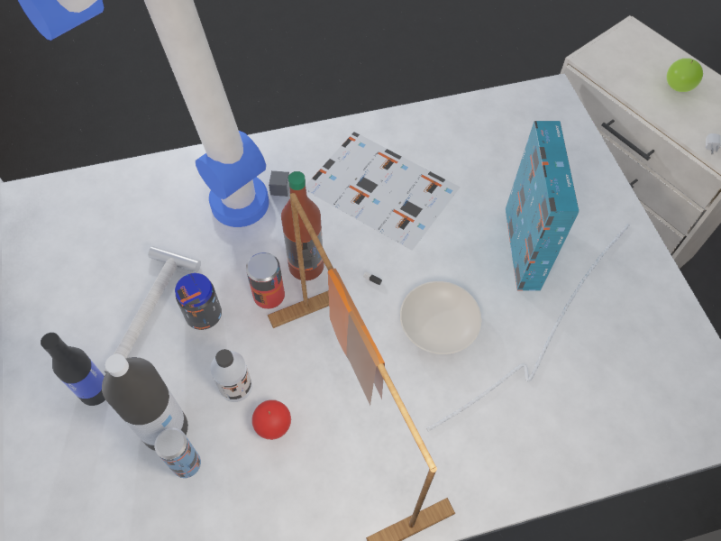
1. camera to the surface at (261, 297) longer than camera to the bottle @ (141, 398)?
Yes
2. How far away from the viewer does the cube @ (278, 183) sit?
The z-distance from the camera to the cube @ (278, 183) is 1.54 m.
3. Verify: the can @ (177, 453) has smaller depth from the camera than the surface at (292, 259).
Yes
4. Depth reading at the surface at (471, 317)?
Seen from the camera, the surface at (471, 317) lies at a depth of 1.40 m.
5. Order the surface at (235, 497) and the surface at (525, 94) by distance to the camera: which is closest?
In the depth comparison of the surface at (235, 497) and the surface at (525, 94), the closer one is the surface at (235, 497).
6. What is the distance between the camera and the surface at (673, 356)?
Relative to the camera, the surface at (673, 356) sits at a depth of 1.38 m.
7. How far away from the viewer does the surface at (22, 472) sit?
The image puts the surface at (22, 472) at a depth of 1.25 m.
